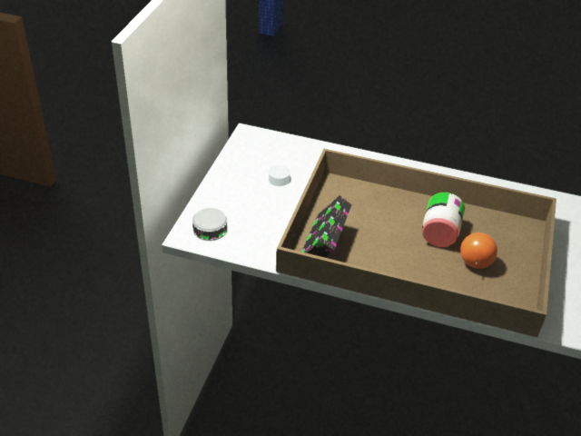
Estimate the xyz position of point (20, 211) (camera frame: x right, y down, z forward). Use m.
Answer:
(-1.146, -0.029, 3.299)

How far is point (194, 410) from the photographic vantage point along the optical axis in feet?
8.532

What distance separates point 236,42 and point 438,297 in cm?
302.0

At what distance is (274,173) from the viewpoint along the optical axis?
6.674 ft

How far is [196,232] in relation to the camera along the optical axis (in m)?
1.878

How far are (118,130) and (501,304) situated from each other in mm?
2526

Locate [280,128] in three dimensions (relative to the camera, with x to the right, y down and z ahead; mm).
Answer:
(-47, -438, 3811)

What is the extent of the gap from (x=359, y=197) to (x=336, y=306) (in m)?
1.027

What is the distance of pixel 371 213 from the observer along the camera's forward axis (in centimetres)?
196.8

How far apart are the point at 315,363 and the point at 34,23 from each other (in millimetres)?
2860

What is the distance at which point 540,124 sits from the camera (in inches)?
154.05

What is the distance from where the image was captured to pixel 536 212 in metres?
1.962

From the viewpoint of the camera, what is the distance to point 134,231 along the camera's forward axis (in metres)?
3.233

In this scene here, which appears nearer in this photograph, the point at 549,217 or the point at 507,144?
the point at 549,217

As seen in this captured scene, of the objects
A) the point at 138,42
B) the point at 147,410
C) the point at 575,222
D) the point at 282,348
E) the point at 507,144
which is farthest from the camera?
the point at 507,144

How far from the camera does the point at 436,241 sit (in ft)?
6.136
